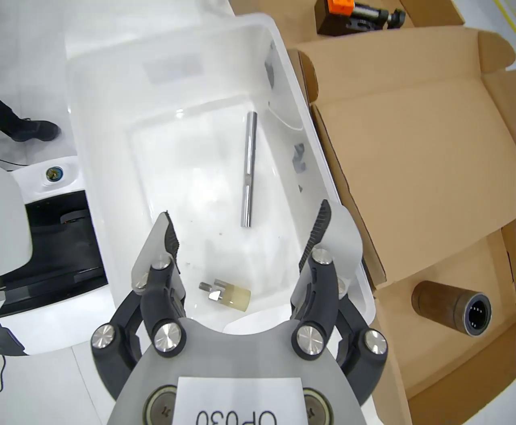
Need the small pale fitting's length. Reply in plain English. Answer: 6.1 centimeters, roughly.
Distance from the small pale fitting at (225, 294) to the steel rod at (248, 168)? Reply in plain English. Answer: Approximately 15.2 centimeters.
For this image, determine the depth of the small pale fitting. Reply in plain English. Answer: Estimated at 21.6 centimeters.
